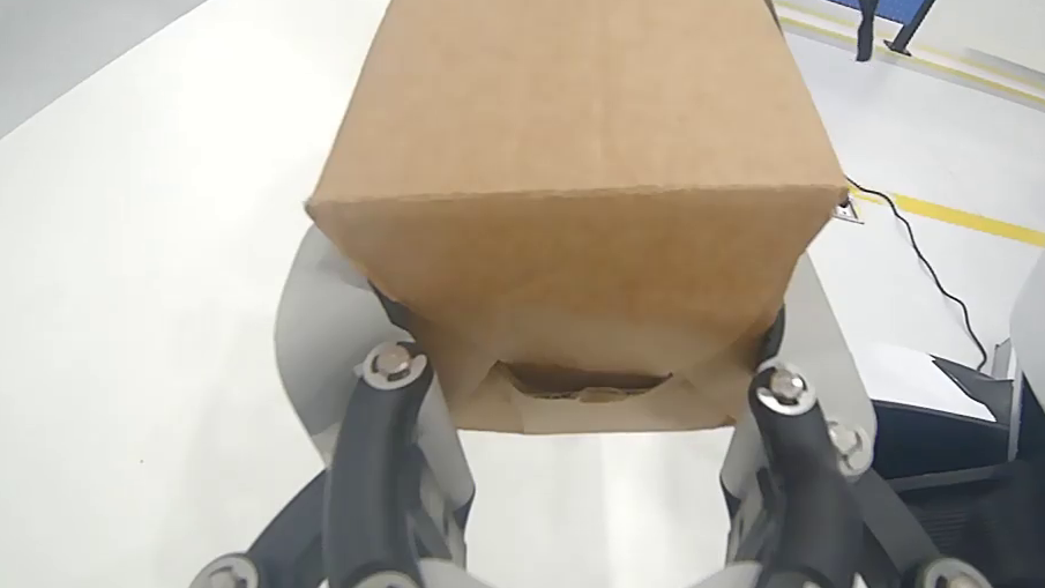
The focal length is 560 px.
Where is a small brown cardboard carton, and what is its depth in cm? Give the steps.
Location: (587, 169)
Edge pixels: (309, 201), (842, 191)
Size in pixels = sqrt((842 - 309)^2 + (201 - 191)^2) = 533 px
Physical size: about 7.4 cm
Distance from the camera = focal length * physical size / size in pixels = 560 * 7.4 / 533 = 7.8 cm
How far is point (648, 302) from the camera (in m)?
0.093
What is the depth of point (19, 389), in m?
0.240
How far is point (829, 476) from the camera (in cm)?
7.4
